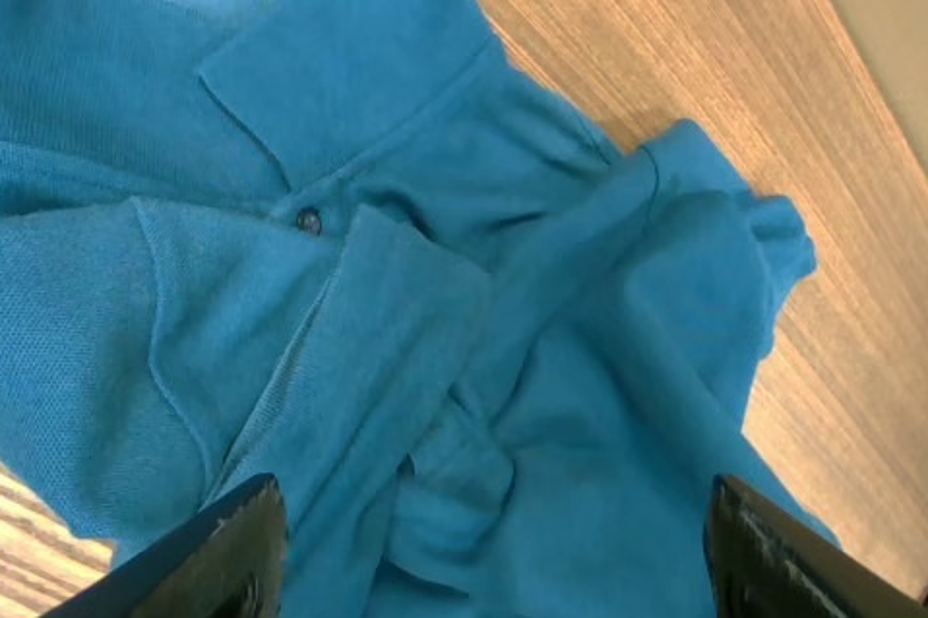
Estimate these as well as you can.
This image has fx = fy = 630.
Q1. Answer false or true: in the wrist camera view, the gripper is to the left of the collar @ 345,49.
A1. false

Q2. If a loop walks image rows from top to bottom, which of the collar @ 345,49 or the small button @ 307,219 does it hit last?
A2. the small button

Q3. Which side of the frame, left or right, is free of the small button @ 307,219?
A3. right

